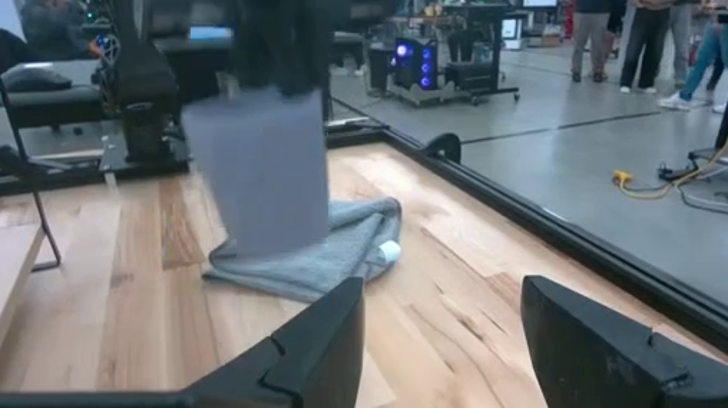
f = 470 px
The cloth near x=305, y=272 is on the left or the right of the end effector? From what I can see, left.
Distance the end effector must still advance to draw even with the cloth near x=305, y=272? Looks like 27.2 cm.
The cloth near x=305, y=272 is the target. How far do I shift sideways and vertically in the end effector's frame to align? Move the gripper 9.3 cm to the left and 14.0 cm down.
